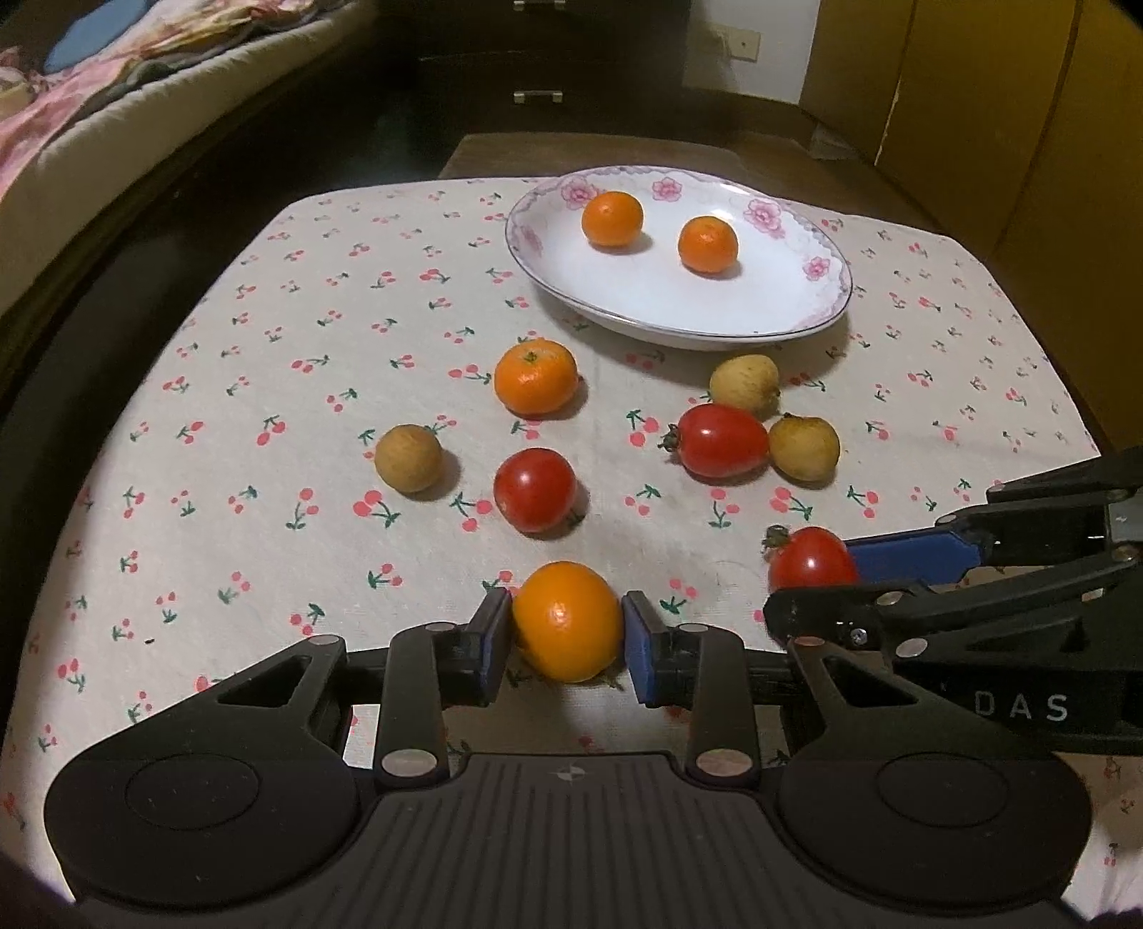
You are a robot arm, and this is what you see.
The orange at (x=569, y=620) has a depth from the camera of 13.6 centimeters.
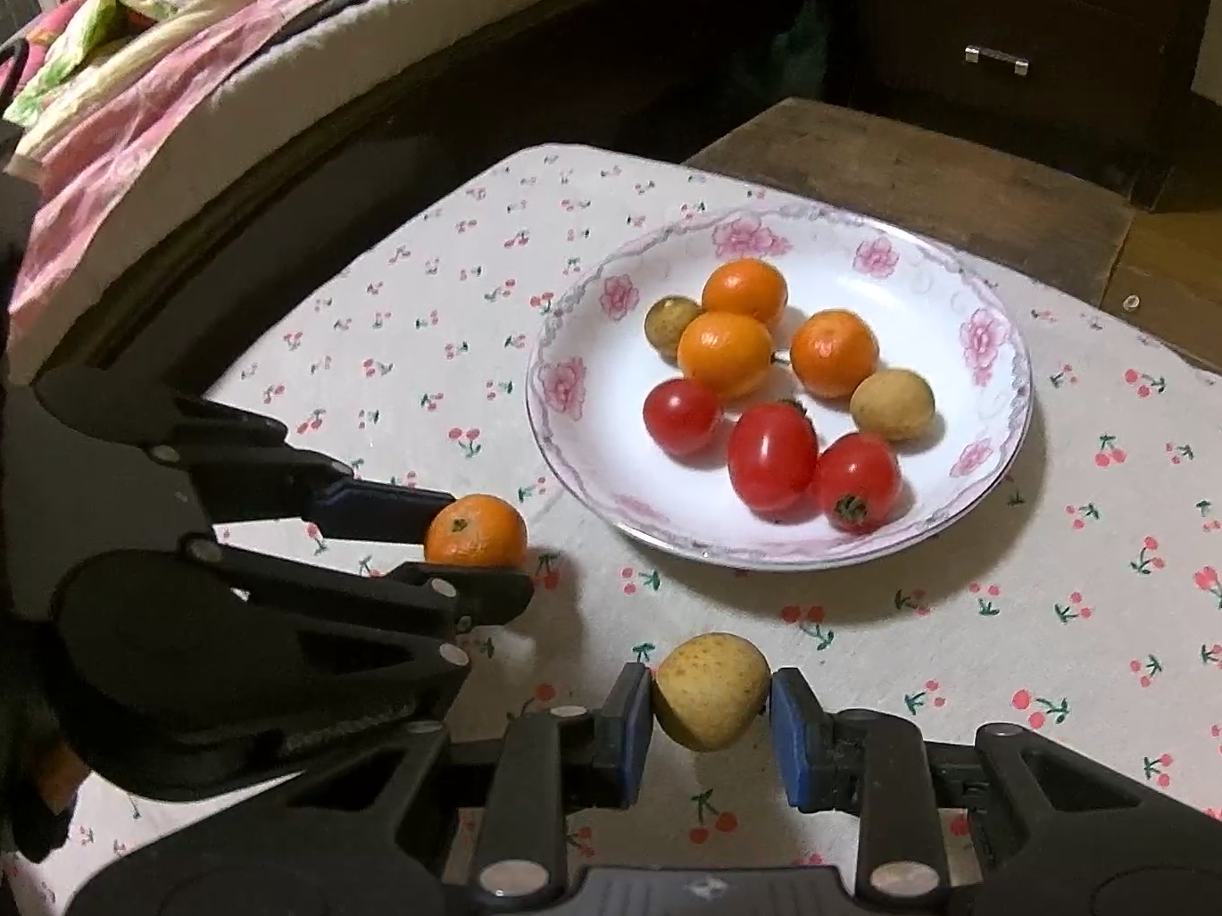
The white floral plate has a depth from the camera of 25.7 centimeters.
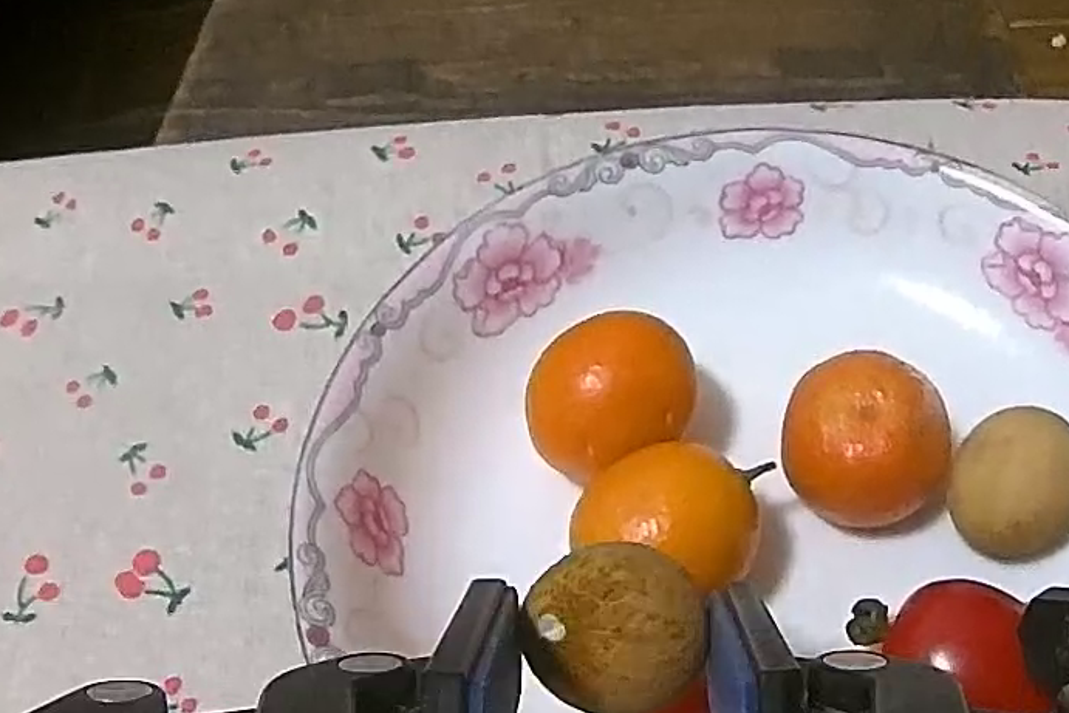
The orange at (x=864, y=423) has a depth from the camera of 21.6 centimeters.
